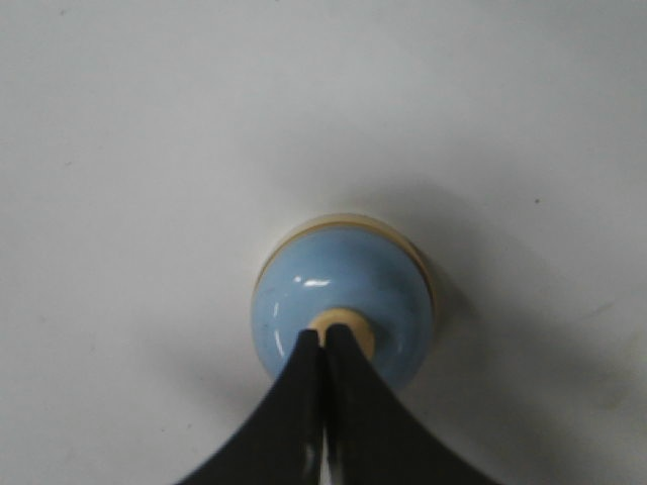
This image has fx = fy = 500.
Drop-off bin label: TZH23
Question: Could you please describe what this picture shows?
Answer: A round, shiny blue object with a tan knob and a tan rim sits on a plain, pale surface, with dark gripper fingers reaching in from the bottom edge.

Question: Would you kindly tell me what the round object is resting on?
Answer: It is resting on a pale, whitish surface.

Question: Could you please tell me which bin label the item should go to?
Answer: TZH23

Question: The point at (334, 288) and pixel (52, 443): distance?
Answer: I get 13.8 centimetres.

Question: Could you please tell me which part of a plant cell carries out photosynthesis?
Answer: The chloroplast

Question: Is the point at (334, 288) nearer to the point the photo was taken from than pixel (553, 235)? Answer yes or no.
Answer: Yes.

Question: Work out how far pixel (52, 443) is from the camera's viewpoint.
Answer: It's roughly 19.8 centimetres from the lens.

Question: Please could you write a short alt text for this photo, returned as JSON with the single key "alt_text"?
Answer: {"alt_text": "Close view of a glossy blue round object with a tan knob on a pale surface, near a dark gripper"}

